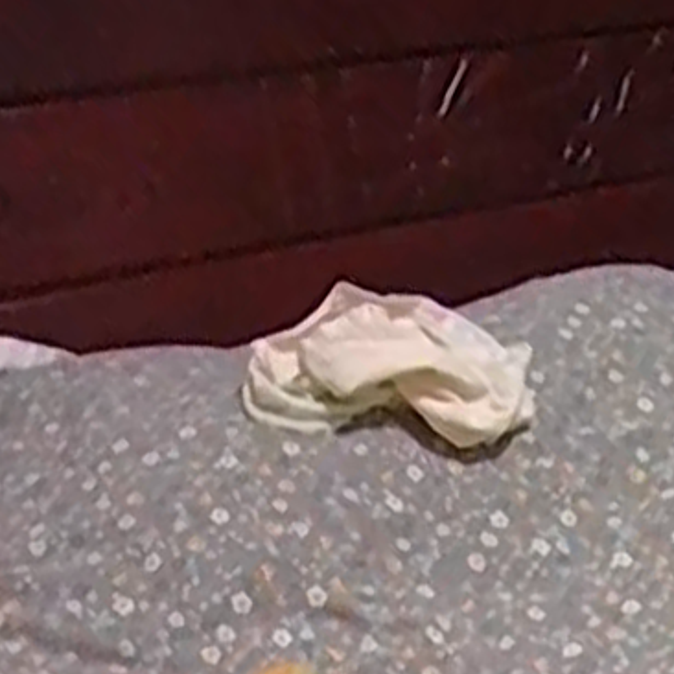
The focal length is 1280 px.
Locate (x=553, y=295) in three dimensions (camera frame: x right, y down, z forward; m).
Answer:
(0.186, -0.036, 1.112)

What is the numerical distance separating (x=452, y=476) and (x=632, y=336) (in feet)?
0.774

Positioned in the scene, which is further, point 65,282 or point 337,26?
point 337,26

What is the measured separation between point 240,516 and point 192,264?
48.0cm

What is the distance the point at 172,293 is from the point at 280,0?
0.329 m

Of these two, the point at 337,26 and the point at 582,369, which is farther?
the point at 337,26

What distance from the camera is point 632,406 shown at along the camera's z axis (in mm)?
976

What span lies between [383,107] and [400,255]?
163 mm

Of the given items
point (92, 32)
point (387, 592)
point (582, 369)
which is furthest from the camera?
point (92, 32)

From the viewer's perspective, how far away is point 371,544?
0.842 meters

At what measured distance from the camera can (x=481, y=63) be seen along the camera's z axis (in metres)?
1.393

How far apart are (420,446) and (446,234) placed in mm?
553

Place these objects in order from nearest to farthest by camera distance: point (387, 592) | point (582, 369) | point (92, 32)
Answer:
point (387, 592), point (582, 369), point (92, 32)

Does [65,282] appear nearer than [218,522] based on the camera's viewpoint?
No

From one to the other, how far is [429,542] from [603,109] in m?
0.777

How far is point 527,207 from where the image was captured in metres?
1.475

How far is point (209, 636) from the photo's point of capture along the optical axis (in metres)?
0.787

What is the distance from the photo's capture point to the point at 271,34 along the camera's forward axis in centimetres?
134.2

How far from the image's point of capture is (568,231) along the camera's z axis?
1518 millimetres

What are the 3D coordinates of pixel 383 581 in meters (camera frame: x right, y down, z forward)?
(0.030, 0.156, 0.825)

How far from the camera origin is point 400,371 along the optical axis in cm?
90.5

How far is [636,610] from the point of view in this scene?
31.76 inches

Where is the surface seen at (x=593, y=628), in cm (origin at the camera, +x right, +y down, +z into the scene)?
(15.7, 17.8, 79.5)
